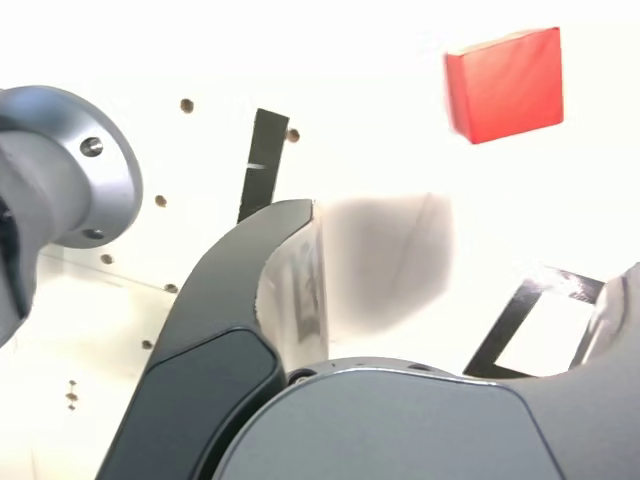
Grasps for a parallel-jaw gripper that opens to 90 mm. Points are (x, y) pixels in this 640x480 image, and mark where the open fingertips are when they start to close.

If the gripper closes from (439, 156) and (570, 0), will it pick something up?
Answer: Yes

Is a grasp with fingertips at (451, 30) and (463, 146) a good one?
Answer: Yes

